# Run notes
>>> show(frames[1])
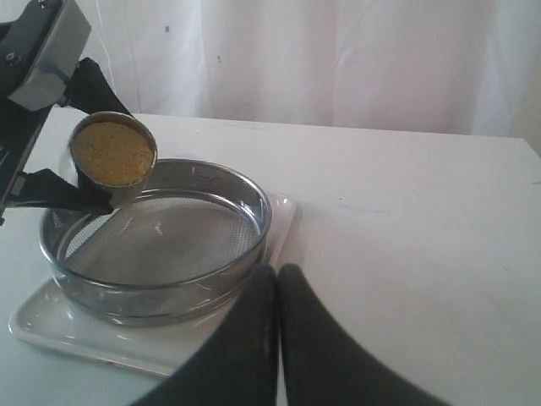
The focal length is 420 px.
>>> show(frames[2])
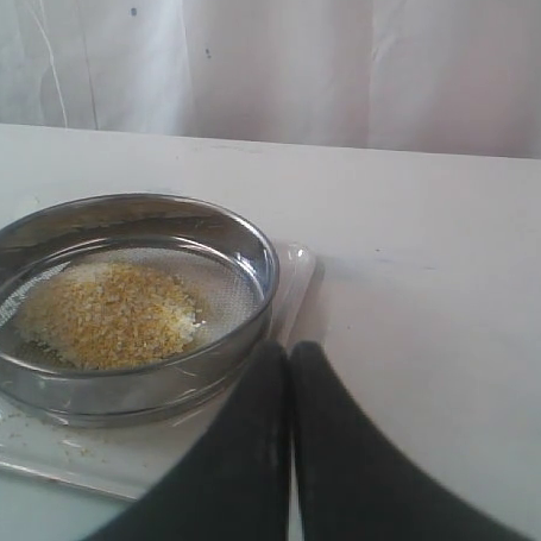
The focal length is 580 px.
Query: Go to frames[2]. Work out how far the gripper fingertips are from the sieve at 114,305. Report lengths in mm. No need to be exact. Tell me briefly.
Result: Distance from the fingertips to the sieve at 114,305: 286 mm.
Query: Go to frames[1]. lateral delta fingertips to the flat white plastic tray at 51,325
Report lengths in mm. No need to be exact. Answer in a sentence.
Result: The horizontal offset in the image from the tool tip to the flat white plastic tray at 51,325 is 172 mm to the left.
